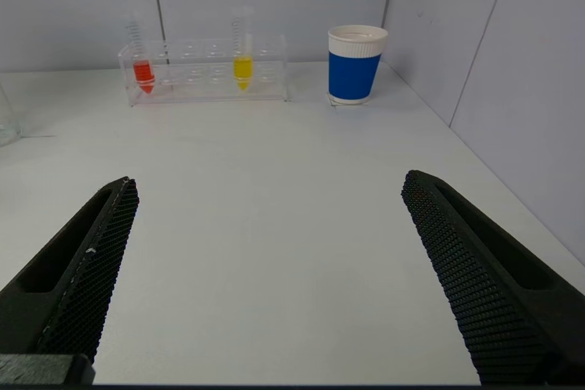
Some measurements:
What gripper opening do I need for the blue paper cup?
approximately 6.3 cm
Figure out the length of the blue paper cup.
approximately 10.7 cm
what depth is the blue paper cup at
approximately 44.0 cm
